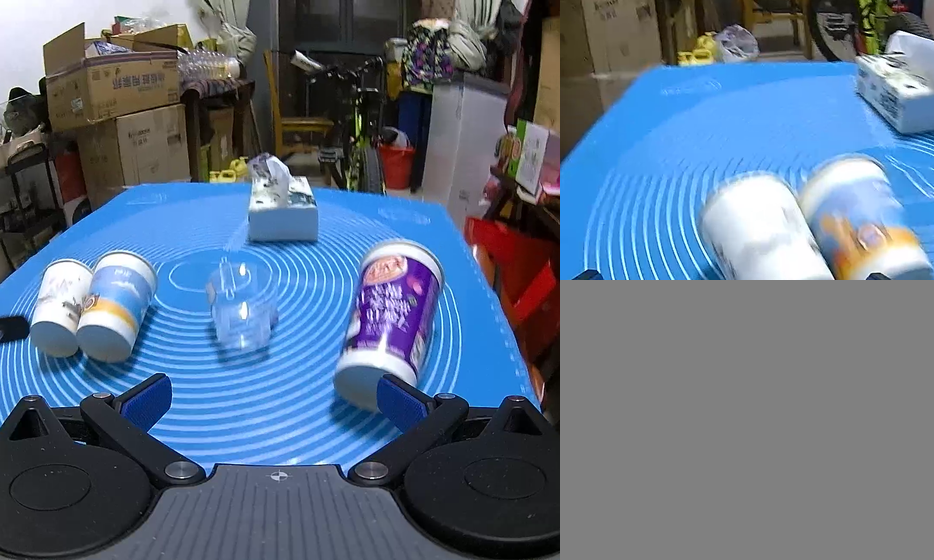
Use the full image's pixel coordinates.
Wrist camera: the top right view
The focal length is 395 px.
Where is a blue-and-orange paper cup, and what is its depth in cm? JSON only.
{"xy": [864, 224], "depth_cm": 20.7}
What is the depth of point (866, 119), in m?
0.428
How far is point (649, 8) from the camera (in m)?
1.118
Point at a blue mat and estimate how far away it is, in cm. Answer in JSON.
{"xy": [650, 164], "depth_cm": 38.0}
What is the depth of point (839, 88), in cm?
50.6
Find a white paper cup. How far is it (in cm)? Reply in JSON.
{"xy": [764, 252], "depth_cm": 19.8}
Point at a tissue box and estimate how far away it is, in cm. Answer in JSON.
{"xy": [911, 96], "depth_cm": 36.8}
